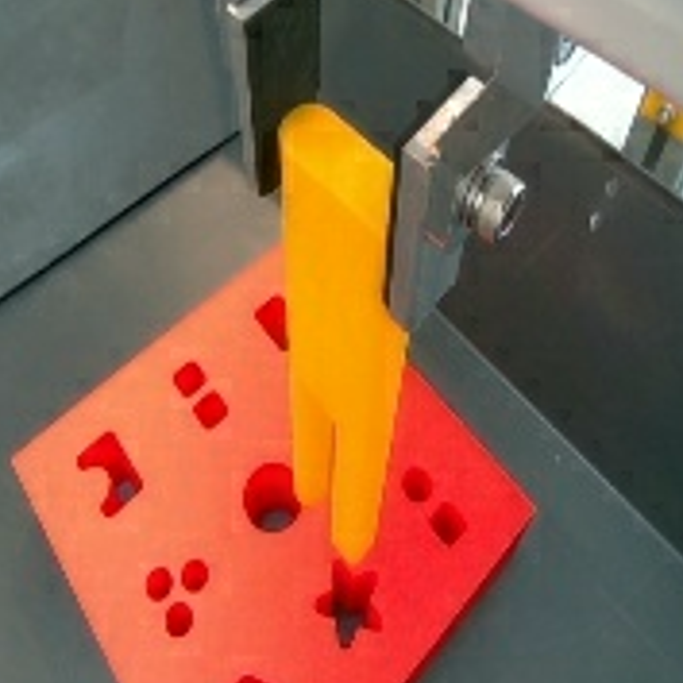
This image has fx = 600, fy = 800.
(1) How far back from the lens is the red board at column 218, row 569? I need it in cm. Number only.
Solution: 34.4
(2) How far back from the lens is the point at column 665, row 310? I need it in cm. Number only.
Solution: 37.9
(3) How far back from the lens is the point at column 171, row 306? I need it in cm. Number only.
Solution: 49.5
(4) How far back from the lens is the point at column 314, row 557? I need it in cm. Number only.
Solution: 35.1
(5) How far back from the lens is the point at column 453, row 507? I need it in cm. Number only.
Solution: 37.3
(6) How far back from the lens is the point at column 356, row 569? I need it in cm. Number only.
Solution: 34.9
